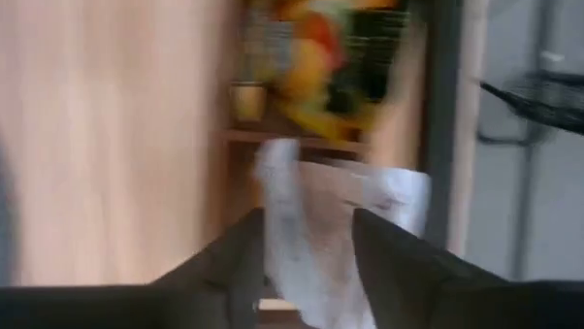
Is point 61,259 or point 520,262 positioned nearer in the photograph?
point 61,259

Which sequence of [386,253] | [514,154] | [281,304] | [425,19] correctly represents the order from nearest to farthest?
1. [386,253]
2. [281,304]
3. [425,19]
4. [514,154]

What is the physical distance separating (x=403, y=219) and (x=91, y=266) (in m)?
0.164

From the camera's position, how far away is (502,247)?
124.9 centimetres

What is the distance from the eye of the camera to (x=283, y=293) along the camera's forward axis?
12.5cm

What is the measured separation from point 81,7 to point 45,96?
4.8cm

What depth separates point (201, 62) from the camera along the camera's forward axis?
6.65 inches

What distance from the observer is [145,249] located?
17.4 centimetres

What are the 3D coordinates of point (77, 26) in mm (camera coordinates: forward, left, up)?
(154, 108, 69)

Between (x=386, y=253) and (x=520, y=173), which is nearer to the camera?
(x=386, y=253)

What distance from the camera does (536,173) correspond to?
1.239 metres

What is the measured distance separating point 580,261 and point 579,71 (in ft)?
2.563

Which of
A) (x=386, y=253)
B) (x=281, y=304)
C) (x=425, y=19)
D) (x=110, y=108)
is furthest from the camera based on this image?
(x=425, y=19)

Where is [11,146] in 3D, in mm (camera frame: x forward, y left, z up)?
(154, 142, 9)

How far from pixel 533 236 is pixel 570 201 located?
213mm

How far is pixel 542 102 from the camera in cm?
90.9

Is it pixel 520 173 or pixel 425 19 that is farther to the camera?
pixel 520 173

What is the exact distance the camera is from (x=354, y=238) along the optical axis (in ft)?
0.348

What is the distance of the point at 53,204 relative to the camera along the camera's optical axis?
161mm

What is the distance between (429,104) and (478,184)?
1180 millimetres

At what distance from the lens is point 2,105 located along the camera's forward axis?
15.1 cm

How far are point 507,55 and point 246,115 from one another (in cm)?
133.8

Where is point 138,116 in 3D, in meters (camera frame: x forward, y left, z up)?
(0.165, 0.082, 0.025)
